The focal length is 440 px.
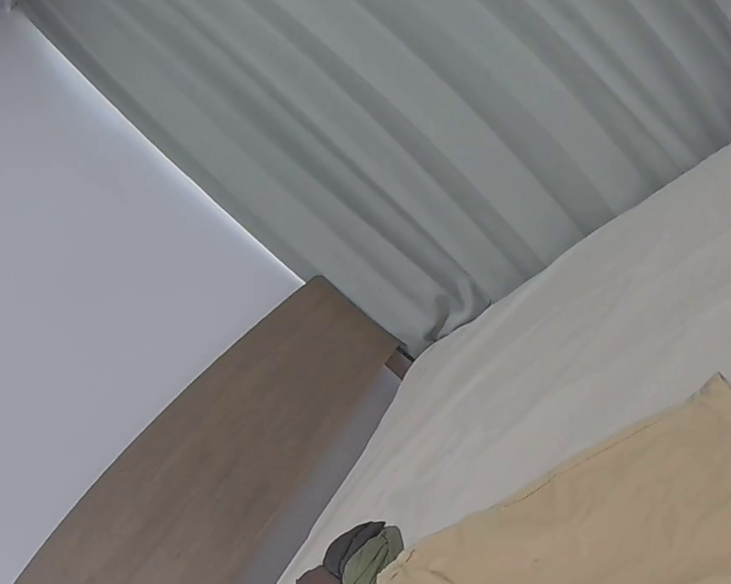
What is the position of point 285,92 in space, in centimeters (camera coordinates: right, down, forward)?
(-25.5, -59.5, 134.1)

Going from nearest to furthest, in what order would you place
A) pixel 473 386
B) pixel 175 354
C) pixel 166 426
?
pixel 473 386
pixel 166 426
pixel 175 354

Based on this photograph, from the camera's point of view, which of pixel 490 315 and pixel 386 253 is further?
pixel 386 253

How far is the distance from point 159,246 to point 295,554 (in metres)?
1.065

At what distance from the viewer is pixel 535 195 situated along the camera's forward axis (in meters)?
1.150

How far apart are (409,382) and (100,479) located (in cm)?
88.7

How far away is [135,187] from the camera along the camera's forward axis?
1594 millimetres

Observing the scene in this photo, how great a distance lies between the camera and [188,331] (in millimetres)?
1379

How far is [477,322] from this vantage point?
4.266 feet

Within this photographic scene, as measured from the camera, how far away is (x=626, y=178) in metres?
0.998

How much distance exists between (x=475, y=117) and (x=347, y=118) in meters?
0.380

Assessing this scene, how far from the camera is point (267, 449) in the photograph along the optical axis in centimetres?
117.6

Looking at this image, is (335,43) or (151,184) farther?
(151,184)

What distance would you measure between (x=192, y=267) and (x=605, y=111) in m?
1.315

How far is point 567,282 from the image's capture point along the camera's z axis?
0.920 metres

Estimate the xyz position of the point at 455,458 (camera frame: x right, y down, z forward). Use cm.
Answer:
(13.9, 27.0, 67.3)

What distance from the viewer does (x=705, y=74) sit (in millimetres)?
803

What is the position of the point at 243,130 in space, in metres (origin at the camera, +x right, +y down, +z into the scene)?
(-0.407, -0.525, 1.471)

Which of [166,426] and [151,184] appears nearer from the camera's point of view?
[166,426]

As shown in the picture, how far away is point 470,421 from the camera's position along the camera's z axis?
0.738 meters

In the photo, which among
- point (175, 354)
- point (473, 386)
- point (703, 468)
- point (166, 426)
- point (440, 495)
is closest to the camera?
point (703, 468)

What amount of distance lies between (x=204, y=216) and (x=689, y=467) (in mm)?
1684

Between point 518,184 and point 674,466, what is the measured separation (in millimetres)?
998
